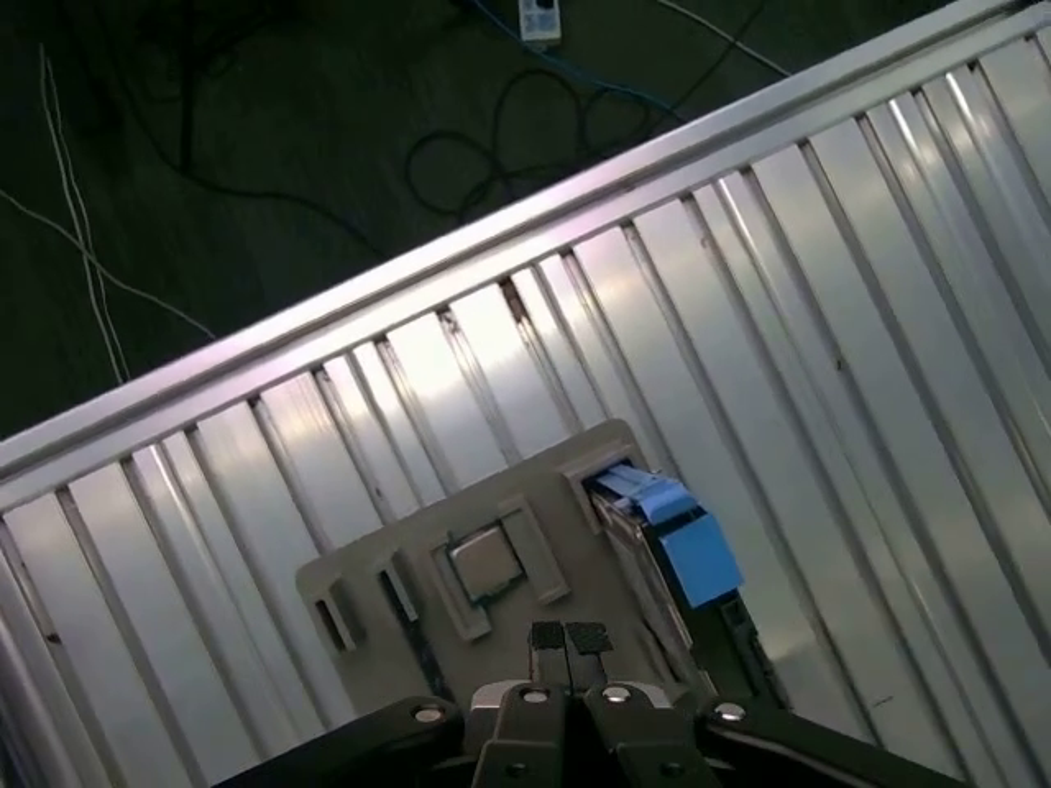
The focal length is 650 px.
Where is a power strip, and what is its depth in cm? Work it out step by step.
Pixel: (542, 25)
Edge pixels: (519, 23), (560, 23)
Span in pixels = 560 - 519 = 41 px
Actual span ~ 7.8 cm
Distance = focal length * actual span / span in pixels = 650 * 7.8 / 41 = 123.7 cm
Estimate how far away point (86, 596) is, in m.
0.37
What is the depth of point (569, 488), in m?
0.37
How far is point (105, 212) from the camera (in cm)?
120.0
